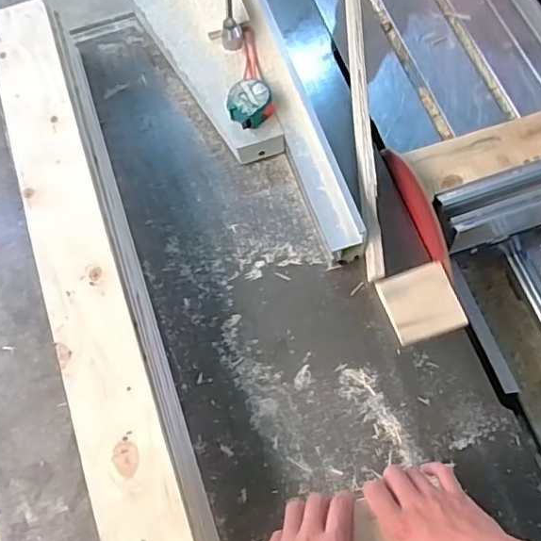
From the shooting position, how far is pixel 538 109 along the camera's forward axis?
0.820 m

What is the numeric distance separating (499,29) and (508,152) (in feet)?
0.834

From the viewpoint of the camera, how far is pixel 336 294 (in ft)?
2.386

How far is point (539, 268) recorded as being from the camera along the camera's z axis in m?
0.816

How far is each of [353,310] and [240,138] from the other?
0.292 meters

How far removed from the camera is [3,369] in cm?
69.5

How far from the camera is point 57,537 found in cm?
60.4

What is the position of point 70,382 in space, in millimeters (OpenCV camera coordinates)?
(-210, 118, 578)

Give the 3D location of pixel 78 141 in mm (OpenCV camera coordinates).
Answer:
(-240, -160, 708)

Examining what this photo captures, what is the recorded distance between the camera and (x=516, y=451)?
62.5 centimetres

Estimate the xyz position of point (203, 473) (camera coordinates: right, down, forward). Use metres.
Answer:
(-0.080, 0.242, 0.640)

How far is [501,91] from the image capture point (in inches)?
33.09

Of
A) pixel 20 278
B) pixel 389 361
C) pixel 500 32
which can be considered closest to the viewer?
pixel 389 361

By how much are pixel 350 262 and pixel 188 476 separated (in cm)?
34.5

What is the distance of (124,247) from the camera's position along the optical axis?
70.3 cm

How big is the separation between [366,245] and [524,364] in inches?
13.22

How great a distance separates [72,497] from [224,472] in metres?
0.175

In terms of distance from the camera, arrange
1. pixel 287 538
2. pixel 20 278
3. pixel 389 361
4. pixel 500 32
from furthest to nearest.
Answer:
pixel 500 32 > pixel 20 278 > pixel 389 361 > pixel 287 538

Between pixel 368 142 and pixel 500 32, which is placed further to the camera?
pixel 500 32

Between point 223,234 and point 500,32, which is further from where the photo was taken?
point 500,32

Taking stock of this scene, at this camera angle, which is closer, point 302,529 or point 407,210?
point 302,529

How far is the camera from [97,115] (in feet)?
2.820

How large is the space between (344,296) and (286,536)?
0.328m
